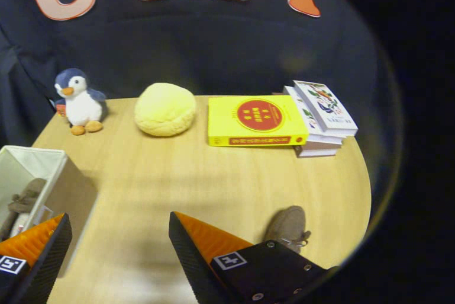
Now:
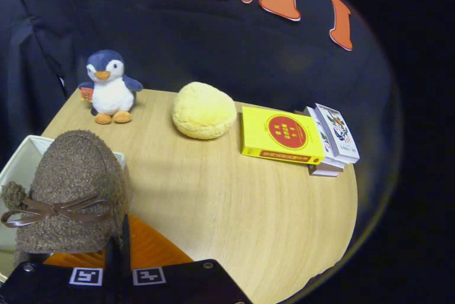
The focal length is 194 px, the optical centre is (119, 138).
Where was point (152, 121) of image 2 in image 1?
[121, 126]
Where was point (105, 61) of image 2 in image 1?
[67, 79]
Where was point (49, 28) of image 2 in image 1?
[32, 55]
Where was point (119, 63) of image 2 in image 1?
[81, 78]
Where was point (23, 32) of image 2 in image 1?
[10, 61]
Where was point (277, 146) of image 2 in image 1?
[246, 131]
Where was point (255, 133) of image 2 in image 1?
[221, 121]
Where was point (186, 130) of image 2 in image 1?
[146, 129]
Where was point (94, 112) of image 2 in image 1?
[71, 125]
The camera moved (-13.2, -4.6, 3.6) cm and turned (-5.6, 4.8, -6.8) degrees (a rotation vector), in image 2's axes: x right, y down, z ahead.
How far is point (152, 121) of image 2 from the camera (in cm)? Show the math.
In image 1: (121, 126)
Lens distortion: small
Corrected for the turn = (121, 126) rotated by (5.6, -4.8, 6.8) degrees = (107, 106)
Disparity in x = 107 - 152 = -45 px
Pixels from centre = 107 - 119 = -12 px
Depth = (focal length * move right - pixels from centre * move ahead) / disparity = (194 * (-13.2) - (-12) * 3.6) / (-45) = (-2560.8 - (-43.2)) / (-45) = -2517.6 / (-45) = 55.9 cm
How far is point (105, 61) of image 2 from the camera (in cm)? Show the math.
In image 1: (67, 79)
Lens distortion: too large to triangulate
Depth by eye ≈ 46.0 cm
